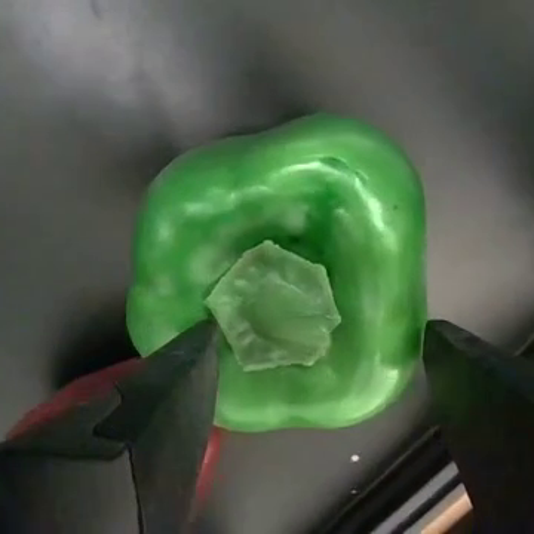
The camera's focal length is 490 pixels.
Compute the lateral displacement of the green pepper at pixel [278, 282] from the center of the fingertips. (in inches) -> left by 0.5
